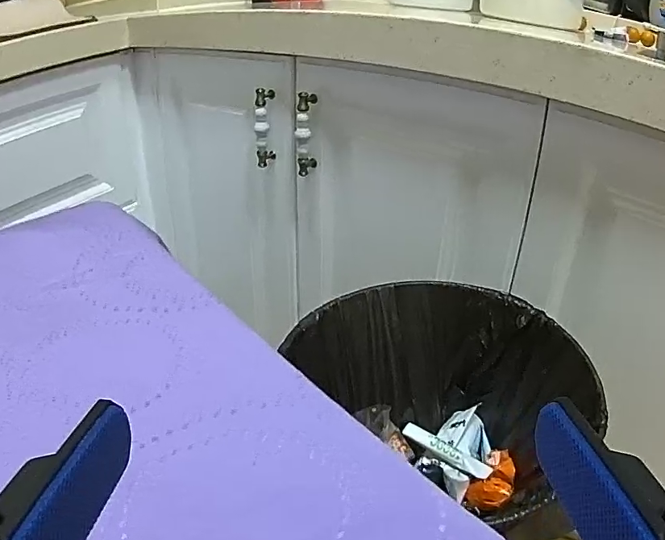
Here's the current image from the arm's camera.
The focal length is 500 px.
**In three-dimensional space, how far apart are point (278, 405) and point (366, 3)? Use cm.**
107.0

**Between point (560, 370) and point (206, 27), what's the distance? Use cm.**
66.5

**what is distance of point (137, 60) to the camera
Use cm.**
84.5

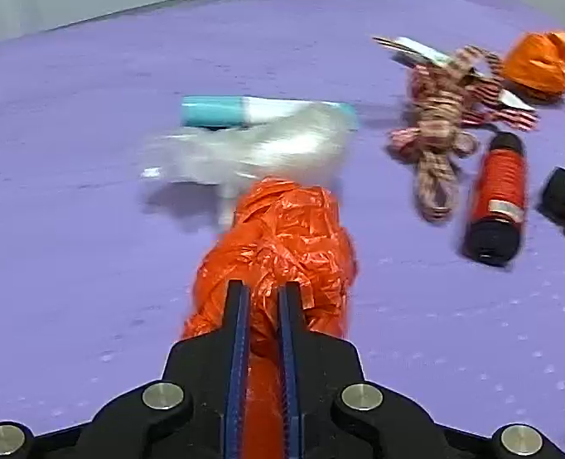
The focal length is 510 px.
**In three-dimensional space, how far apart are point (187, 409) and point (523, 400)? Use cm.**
12.8

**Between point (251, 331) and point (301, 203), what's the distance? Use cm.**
4.6

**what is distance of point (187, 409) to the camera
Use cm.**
8.0

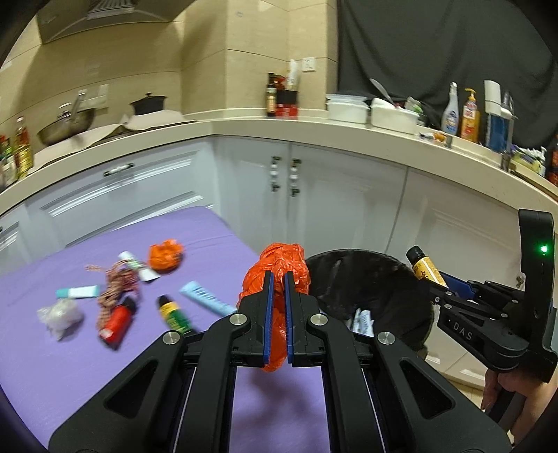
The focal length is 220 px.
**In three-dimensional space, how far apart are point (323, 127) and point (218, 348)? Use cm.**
53.2

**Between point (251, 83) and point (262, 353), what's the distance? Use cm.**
117.0

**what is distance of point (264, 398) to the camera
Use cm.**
14.0

